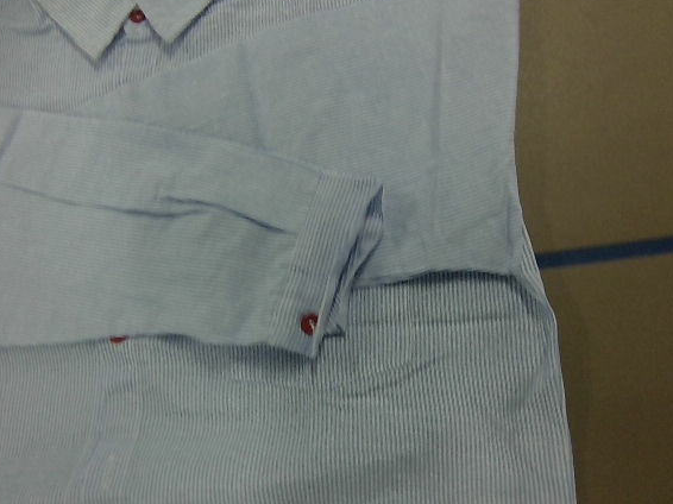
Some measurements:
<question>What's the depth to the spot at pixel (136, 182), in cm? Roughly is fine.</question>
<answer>Roughly 38 centimetres from the viewpoint.</answer>
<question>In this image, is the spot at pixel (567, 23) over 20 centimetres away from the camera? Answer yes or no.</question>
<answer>yes</answer>
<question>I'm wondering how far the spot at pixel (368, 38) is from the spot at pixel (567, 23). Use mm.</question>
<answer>Around 127 millimetres.</answer>
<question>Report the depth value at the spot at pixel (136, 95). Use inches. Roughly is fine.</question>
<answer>I'd say 16 inches.</answer>
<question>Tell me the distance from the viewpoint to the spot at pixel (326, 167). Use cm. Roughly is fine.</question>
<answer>Maybe 36 centimetres.</answer>
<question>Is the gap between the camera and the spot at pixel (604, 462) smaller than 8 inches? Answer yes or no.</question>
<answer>no</answer>
